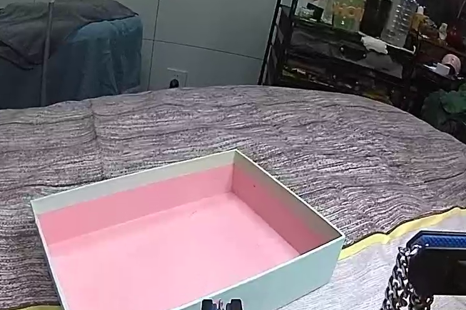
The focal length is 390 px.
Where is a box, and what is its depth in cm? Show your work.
Pixel: (141, 245)
Edges: (59, 295), (311, 208)
Apparent span = √((311 - 59)² + (295 - 208)²) = 267 px
Actual span ≈ 20.8 cm
Depth = focal length · actual span / apparent span = 390 · 20.8 / 267 = 30.4 cm
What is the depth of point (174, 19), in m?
1.390
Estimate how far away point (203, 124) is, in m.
0.513
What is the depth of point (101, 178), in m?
0.394
